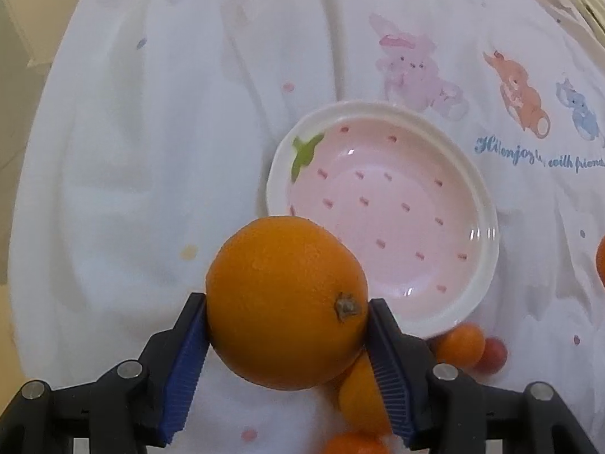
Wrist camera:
1. Which direction, right or left as seen in the image, should the orange at column 285, row 291 be nudged to get it closer to the small red tomato at column 494, row 356?
right
2. Going by the picture, should the small red tomato at column 494, row 356 be shifted right or left to make it less off-centre?
left
3. Imagine walking toward the camera from a point far beyond both objects along its line of sight. Which would you reach first, the orange at column 285, row 291 or the small red tomato at column 494, row 356?
the small red tomato
4. In a camera frame with z pointing forward, is the z-offset from the small red tomato at column 494, row 356 to the orange at column 285, row 291 negative or positive?
negative
